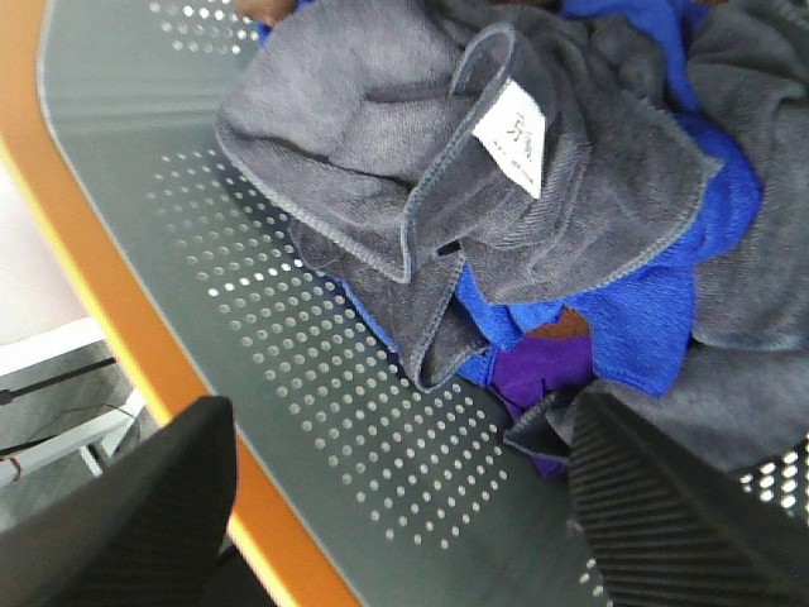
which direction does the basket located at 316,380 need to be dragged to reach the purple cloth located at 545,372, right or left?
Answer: right
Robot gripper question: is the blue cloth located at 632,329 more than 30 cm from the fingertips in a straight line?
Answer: Nope.
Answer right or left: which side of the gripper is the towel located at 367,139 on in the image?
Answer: left
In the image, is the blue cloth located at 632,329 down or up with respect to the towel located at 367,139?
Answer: down
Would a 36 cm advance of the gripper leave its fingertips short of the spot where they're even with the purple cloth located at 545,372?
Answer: Nope.
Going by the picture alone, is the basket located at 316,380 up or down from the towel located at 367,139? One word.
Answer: down
